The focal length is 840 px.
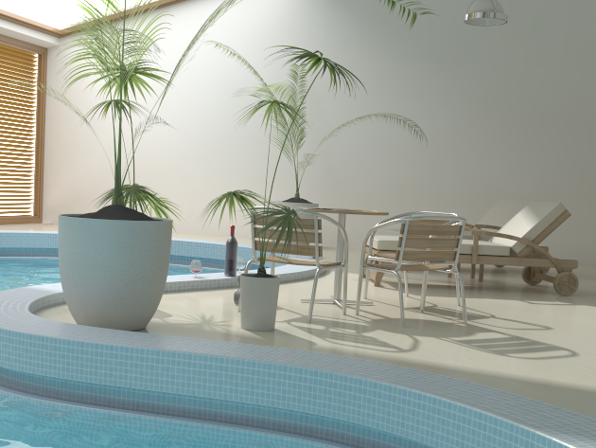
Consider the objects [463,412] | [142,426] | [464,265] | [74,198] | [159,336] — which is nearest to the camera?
[463,412]

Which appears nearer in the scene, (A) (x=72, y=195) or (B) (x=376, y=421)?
(B) (x=376, y=421)

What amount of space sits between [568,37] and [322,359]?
9471mm

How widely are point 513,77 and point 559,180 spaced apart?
1618 mm

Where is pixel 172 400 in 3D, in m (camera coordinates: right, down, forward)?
(-0.61, 0.86, 4.03)

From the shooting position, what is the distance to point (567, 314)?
6.56 metres

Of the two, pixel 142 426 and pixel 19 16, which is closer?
pixel 142 426

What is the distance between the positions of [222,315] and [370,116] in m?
6.58

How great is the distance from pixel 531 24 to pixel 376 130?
2.62 meters

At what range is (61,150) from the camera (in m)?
14.3

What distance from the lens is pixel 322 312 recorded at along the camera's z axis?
5.96m

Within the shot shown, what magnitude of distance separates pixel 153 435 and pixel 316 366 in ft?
2.59

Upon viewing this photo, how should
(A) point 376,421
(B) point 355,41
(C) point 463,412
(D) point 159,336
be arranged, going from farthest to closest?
(B) point 355,41 → (D) point 159,336 → (A) point 376,421 → (C) point 463,412

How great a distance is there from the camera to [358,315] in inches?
232

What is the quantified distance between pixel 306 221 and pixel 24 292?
1.95m

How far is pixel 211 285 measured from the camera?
6.88m

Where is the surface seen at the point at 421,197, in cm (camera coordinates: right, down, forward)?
(184, -39, 1265)

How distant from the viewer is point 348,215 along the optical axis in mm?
12968

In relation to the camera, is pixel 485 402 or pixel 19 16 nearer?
pixel 485 402

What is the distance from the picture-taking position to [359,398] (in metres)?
3.60

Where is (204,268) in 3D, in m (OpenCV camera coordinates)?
(-1.22, 0.58, 10.96)

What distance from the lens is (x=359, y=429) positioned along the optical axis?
12.2 ft

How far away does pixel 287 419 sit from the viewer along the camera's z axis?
388cm
